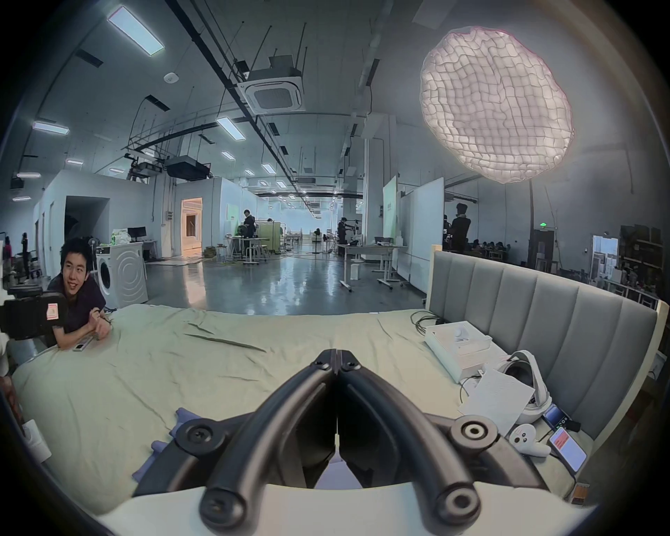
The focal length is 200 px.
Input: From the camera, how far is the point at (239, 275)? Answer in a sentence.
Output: The point at (239, 275) appears at a camera distance of 13.4 ft.
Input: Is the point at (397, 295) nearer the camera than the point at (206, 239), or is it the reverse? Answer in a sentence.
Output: Looking at the point at (397, 295) and the point at (206, 239), the camera sits closer to the point at (397, 295).
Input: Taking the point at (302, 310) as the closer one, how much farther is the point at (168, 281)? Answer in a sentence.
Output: The distance from the camera to the point at (168, 281) exceeds that to the point at (302, 310) by 2.8 ft.
